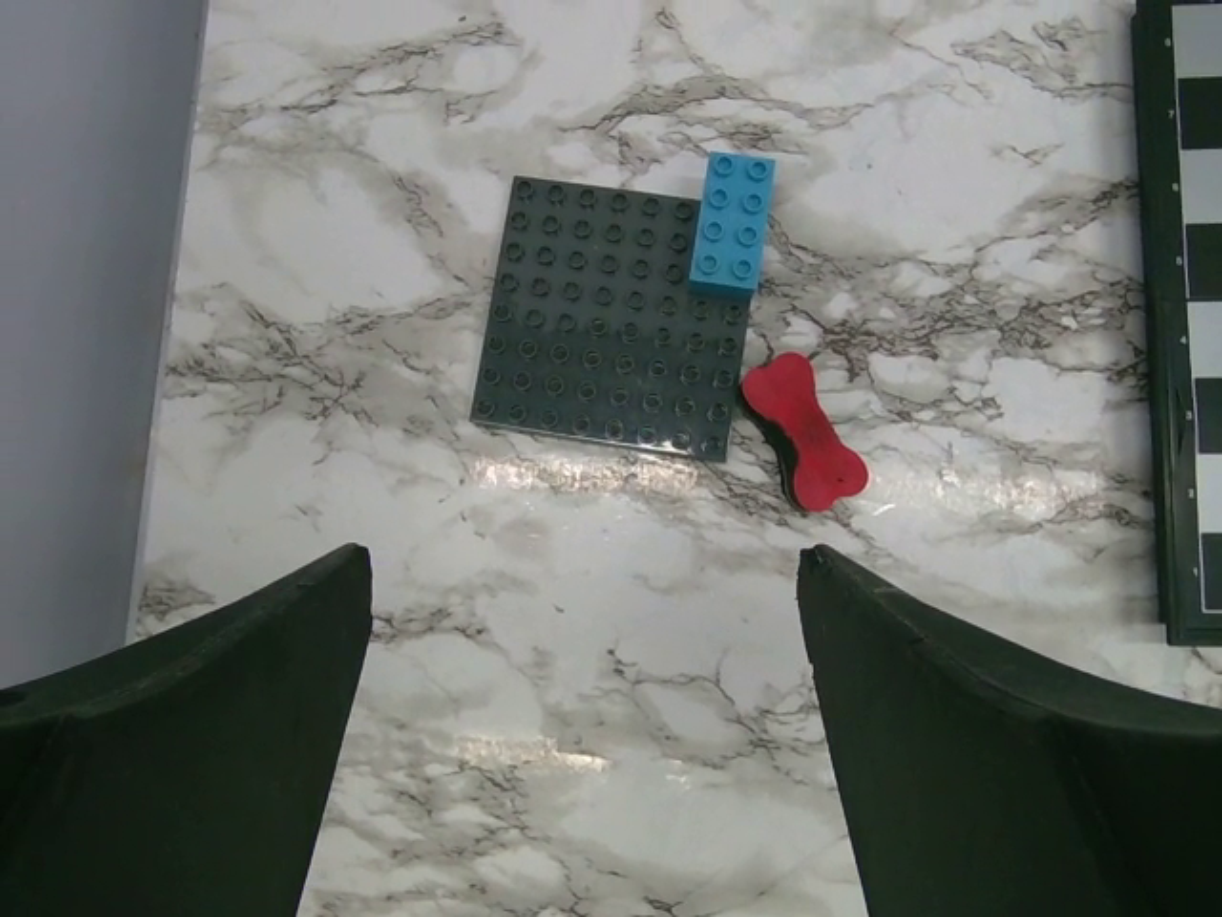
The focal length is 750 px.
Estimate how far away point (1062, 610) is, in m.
0.356
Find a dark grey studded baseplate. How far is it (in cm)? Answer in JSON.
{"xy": [600, 348], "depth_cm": 37.0}
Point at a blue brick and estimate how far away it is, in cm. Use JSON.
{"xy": [732, 234], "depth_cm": 35.0}
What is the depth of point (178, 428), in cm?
39.0
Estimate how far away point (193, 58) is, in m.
0.424
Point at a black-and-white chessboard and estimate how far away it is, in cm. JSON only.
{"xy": [1177, 37], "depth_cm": 35.2}
